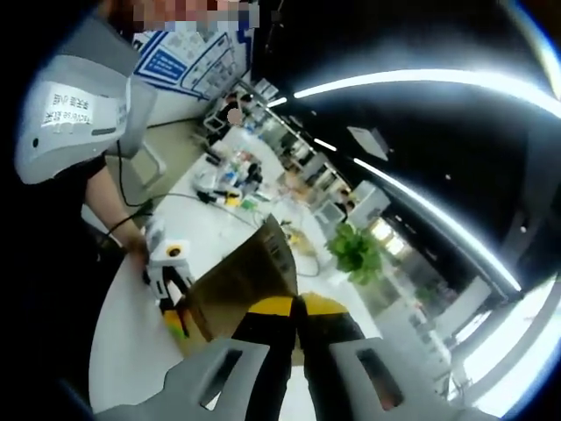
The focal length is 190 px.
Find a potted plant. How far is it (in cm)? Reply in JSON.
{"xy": [355, 249], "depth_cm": 85.2}
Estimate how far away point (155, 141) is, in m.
2.22
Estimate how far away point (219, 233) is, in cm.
59.5
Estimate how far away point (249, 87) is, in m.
4.61
